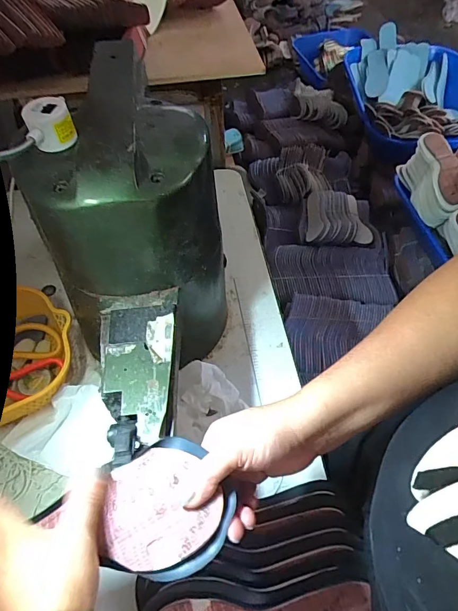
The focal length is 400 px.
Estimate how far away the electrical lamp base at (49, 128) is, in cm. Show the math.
Opposite edges: (40, 97), (60, 152)
Real size: about 5.4 cm
Size in pixels = sqrt((60 - 40)^2 + (152 - 97)^2) = 59 px
Distance = focal length * real size / size in pixels = 400 * 5.4 / 59 = 36.6 cm
